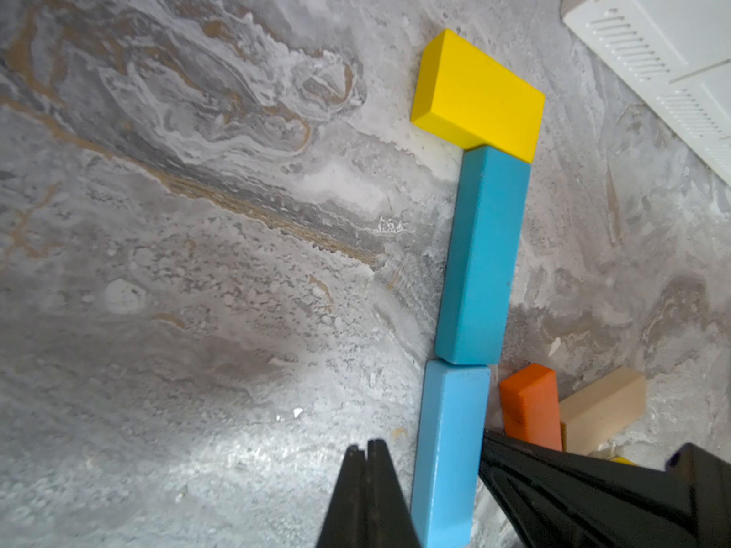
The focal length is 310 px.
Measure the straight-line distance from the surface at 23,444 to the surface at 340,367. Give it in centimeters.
9.6 cm
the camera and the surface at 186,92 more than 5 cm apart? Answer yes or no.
Yes
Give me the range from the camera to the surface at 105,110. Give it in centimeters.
8.8 cm
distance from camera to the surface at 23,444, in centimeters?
8.6 cm
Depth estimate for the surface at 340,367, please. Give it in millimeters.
126 mm
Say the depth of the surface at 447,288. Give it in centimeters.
14.1 cm
